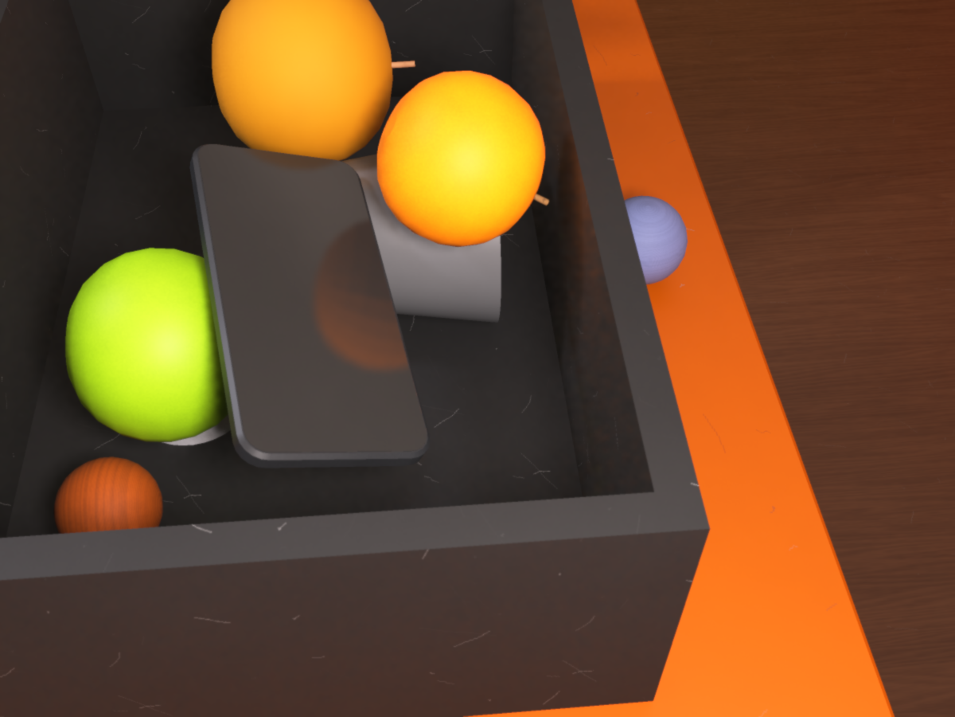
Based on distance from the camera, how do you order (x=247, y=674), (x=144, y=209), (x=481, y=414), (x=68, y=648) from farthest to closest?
(x=144, y=209)
(x=481, y=414)
(x=247, y=674)
(x=68, y=648)

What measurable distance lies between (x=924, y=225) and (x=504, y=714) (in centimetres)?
152.8

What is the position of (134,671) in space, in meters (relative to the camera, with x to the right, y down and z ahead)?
(-0.108, 0.098, 0.333)

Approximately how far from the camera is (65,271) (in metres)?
0.522

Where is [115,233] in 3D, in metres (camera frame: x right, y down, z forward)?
(-0.184, -0.063, 0.541)

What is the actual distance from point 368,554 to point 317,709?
10.6cm

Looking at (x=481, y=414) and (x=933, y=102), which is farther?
(x=933, y=102)

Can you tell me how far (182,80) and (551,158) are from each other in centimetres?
24.5

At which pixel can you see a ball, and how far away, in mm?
(107, 498), 395 mm

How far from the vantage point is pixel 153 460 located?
45.1 cm

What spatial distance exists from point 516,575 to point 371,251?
16.3cm

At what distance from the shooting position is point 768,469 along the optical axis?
0.455 m

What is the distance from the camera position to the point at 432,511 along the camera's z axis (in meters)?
0.299

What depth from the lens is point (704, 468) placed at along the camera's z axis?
0.456 m

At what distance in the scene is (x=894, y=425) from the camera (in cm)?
144.1

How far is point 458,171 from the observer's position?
1.241 ft

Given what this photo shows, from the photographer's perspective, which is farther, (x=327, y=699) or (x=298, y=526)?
(x=327, y=699)

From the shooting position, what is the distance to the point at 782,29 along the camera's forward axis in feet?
6.740
